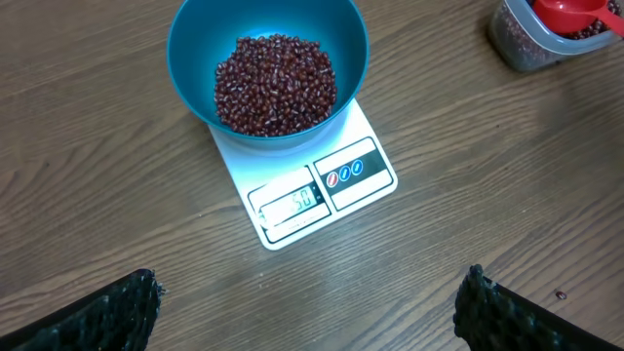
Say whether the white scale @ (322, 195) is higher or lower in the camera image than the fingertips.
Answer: higher
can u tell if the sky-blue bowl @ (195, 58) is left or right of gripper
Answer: left
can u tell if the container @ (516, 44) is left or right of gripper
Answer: right
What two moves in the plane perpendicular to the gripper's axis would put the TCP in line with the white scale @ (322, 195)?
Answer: right by 0.9 cm; down by 8.5 cm
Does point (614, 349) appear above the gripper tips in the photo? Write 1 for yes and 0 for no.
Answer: 0
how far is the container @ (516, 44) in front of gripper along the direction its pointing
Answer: 30.1 cm
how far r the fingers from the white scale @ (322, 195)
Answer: 22.4 cm
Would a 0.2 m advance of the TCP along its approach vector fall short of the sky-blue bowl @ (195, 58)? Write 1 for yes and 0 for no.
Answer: 1
